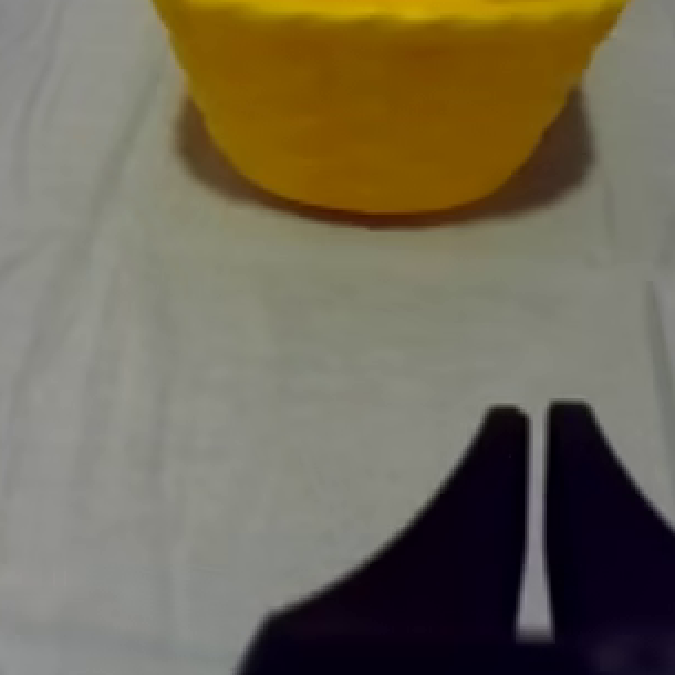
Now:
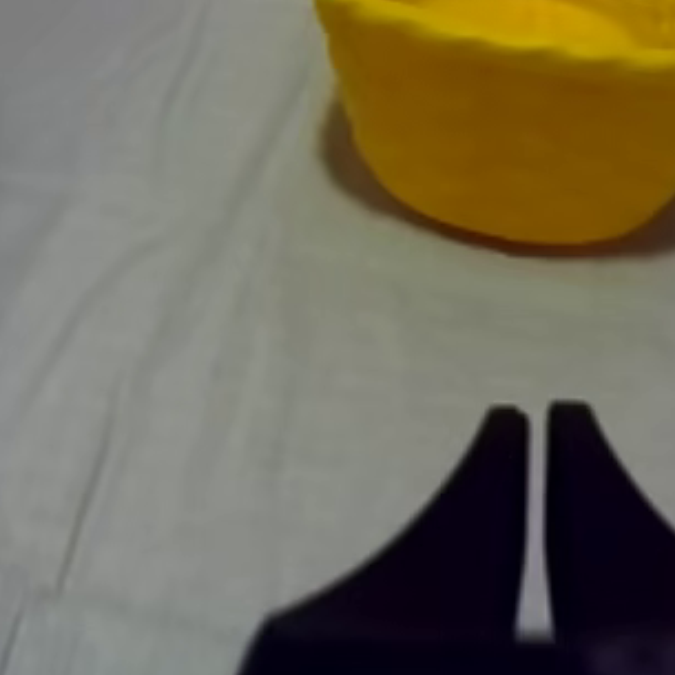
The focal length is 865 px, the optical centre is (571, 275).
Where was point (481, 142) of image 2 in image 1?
[328, 118]
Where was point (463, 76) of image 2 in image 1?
[301, 53]
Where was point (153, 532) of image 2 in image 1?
[46, 548]
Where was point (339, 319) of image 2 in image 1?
[207, 312]
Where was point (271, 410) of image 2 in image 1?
[147, 411]
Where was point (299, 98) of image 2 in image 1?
[155, 94]
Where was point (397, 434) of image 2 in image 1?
[273, 422]
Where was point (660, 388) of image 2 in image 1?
[534, 347]
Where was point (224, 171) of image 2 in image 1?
[85, 176]
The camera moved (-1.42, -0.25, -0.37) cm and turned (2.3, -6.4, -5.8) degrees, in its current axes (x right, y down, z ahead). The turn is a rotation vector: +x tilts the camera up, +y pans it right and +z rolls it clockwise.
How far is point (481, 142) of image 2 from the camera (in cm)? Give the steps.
Same point in image 1: (328, 118)
Lens distortion: too large to triangulate
Depth by eye ≈ 29.3 cm
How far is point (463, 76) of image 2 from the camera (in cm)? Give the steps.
Same point in image 1: (301, 53)
Lens distortion: too large to triangulate
Depth by eye ≈ 26.9 cm
